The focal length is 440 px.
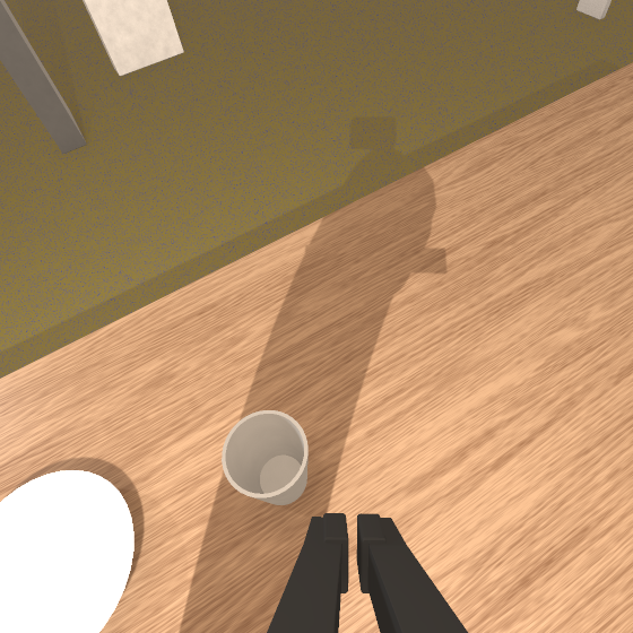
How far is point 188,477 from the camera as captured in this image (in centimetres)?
42.1

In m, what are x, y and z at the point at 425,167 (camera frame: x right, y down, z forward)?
(0.159, -0.216, 0.634)

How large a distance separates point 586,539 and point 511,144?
0.528m

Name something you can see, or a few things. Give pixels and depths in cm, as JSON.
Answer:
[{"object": "plate", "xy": [63, 554], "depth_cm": 39.0}, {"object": "cup", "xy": [267, 457], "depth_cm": 41.4}]

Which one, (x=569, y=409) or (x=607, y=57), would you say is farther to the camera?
(x=607, y=57)

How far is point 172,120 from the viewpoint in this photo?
2.177 metres

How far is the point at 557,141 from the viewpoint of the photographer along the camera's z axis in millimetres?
639

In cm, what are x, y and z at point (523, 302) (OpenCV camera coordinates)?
(23.5, -1.6, 49.5)

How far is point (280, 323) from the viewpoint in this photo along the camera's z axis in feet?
1.669

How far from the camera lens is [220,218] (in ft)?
5.766

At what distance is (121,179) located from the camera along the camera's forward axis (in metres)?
1.956

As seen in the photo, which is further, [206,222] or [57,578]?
[206,222]

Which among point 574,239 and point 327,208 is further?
point 327,208

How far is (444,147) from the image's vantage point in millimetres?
1874

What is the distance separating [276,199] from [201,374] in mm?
1418

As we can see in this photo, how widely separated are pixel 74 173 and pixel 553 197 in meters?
2.085

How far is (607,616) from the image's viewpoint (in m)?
0.335

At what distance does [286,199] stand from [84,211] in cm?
86.9
